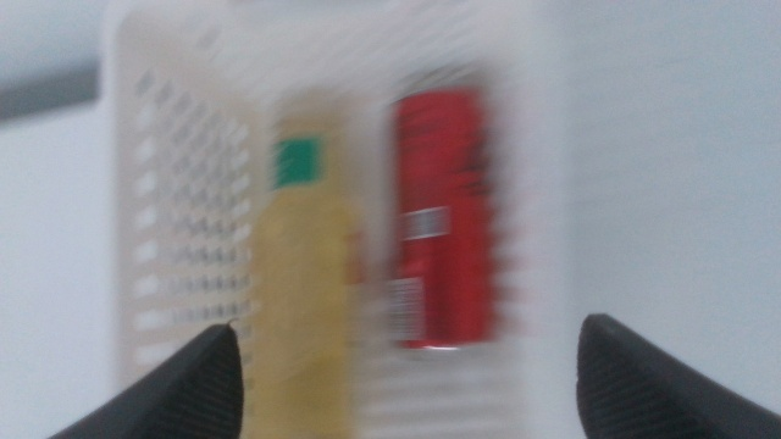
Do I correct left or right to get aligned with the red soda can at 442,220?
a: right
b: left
a: right
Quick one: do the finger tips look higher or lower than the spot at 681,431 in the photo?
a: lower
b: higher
b: higher
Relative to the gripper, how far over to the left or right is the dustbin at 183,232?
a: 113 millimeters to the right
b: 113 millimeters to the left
b: 113 millimeters to the left
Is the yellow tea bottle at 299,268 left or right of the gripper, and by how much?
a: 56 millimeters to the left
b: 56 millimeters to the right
a: 56 millimeters to the left
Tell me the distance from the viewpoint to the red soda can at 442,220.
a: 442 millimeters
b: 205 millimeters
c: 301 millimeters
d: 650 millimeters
c: 301 millimeters
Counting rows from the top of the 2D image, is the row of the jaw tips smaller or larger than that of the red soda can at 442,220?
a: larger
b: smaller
a: larger
